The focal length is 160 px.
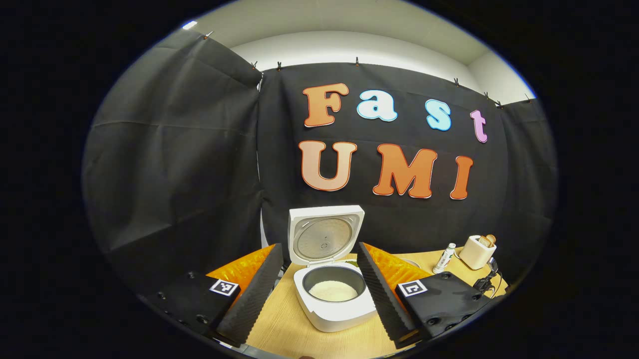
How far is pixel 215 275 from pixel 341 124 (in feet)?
2.95

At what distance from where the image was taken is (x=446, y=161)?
731mm

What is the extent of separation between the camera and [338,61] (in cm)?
79.4

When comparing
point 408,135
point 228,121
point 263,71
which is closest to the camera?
point 228,121

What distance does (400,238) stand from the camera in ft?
2.77

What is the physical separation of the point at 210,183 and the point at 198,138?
0.23 meters

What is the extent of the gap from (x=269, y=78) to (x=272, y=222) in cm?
114.8

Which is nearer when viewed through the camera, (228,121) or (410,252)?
(228,121)

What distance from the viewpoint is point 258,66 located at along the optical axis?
2.730ft

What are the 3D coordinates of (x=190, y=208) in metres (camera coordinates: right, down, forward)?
(-0.516, 0.122, 0.468)

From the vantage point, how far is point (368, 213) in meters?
0.87

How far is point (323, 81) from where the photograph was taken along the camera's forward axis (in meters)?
0.82

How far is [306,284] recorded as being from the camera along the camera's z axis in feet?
1.43

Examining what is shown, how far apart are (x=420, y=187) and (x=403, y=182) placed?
11.7cm

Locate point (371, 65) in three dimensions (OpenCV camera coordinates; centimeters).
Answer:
(33.5, -87.2, 74.6)

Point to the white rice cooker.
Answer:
(333, 304)

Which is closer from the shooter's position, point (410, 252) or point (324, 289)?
point (324, 289)

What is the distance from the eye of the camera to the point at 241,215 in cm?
79.0
